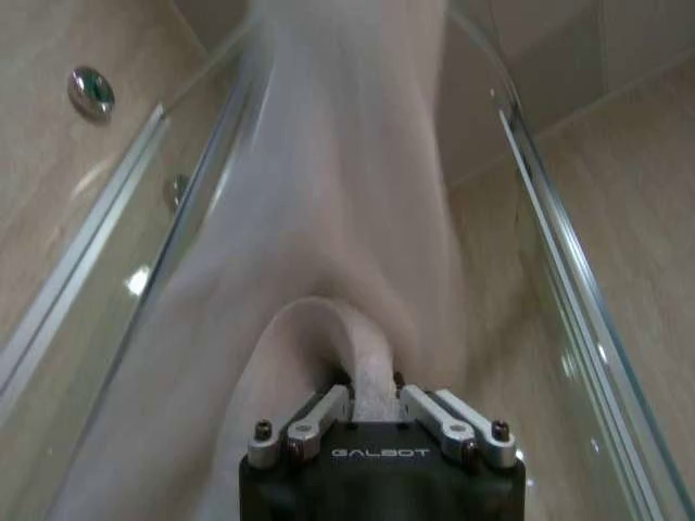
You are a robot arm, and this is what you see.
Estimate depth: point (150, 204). 81.6 cm
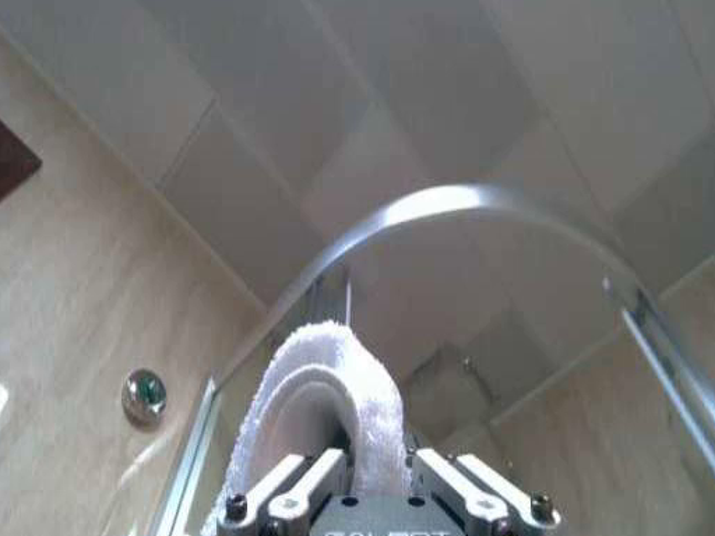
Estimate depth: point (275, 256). 128.3 cm
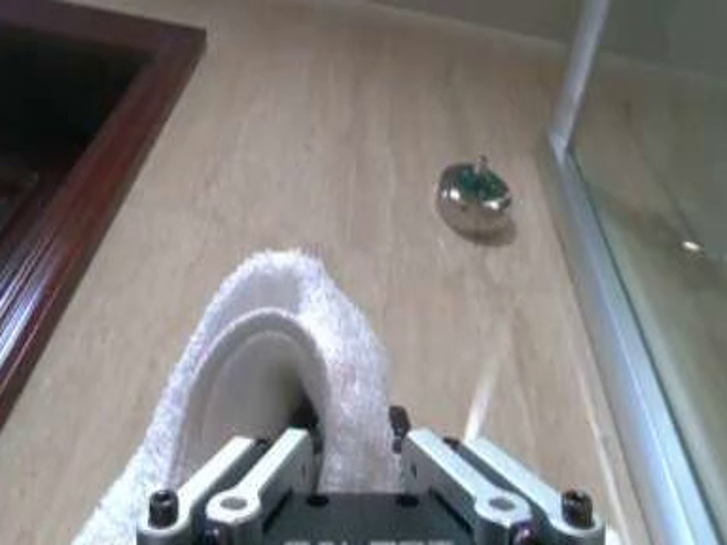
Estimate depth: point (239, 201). 66.7 cm
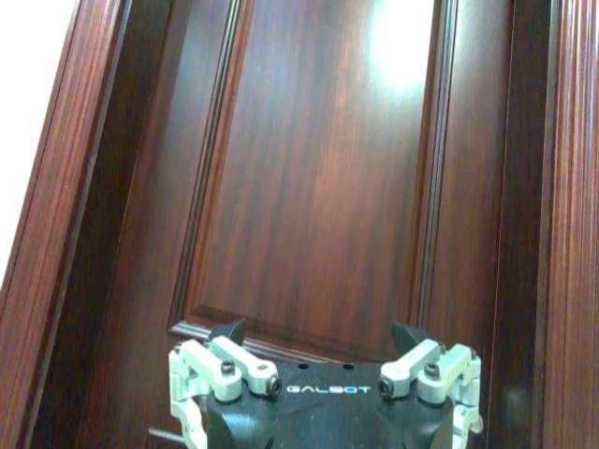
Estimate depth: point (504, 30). 57.7 cm
